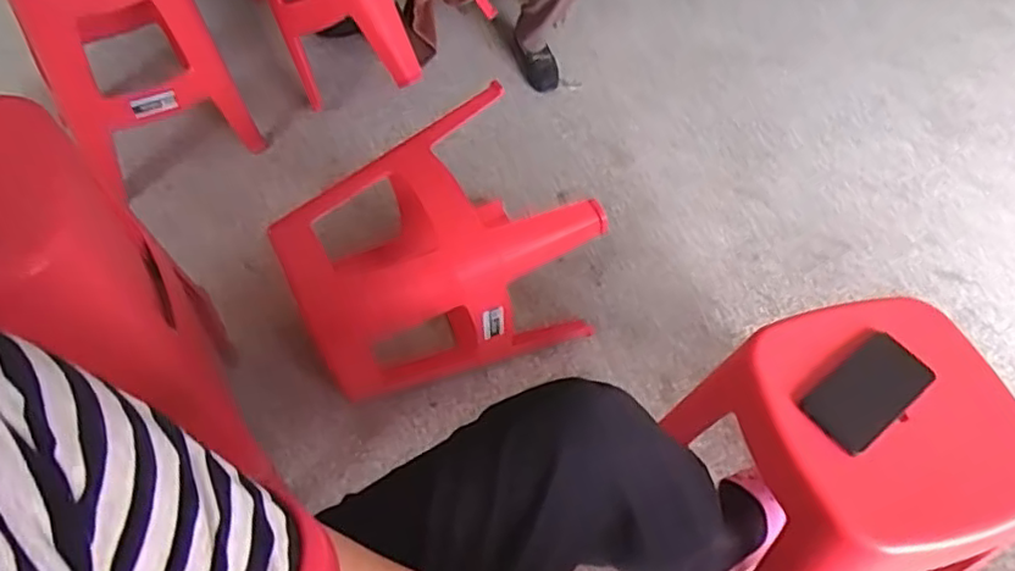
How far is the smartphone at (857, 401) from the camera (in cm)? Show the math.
Opposite edges: (823, 433), (911, 352)
True span across the view ≈ 13.3 cm
Span in the image = sqrt((911 - 823)^2 + (433 - 352)^2) = 120 px
Focal length ≈ 690 px
Distance = focal length * true span / span in the image = 690 * 13.3 / 120 = 76.5 cm
